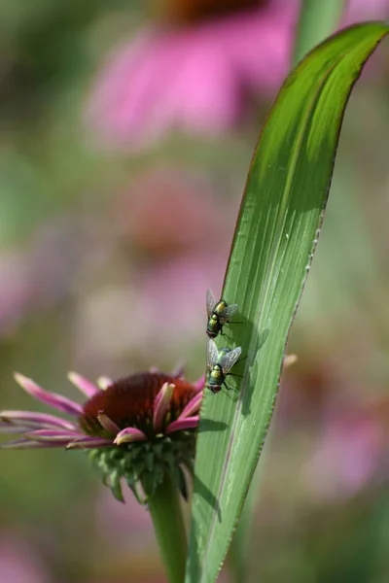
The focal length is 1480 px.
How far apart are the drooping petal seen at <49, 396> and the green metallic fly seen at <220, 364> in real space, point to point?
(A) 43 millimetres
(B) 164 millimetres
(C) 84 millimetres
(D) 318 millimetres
A
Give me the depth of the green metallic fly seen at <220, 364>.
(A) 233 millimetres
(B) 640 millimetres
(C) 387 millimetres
A
